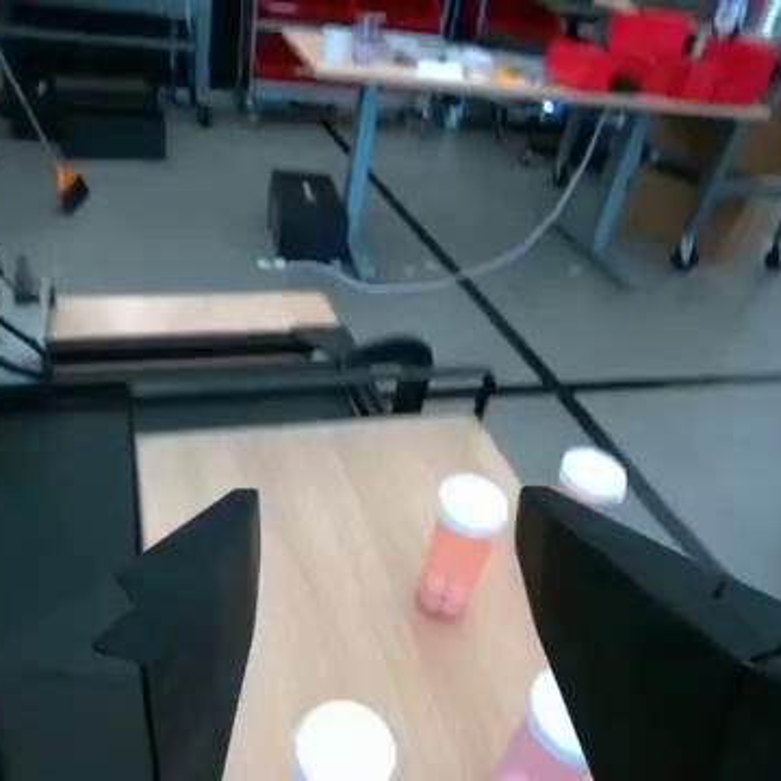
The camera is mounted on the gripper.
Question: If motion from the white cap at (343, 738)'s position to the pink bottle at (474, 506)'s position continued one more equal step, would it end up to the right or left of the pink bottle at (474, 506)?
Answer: Right.

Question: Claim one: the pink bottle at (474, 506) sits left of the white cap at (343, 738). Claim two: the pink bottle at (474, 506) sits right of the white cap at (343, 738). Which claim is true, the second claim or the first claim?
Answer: The second claim.

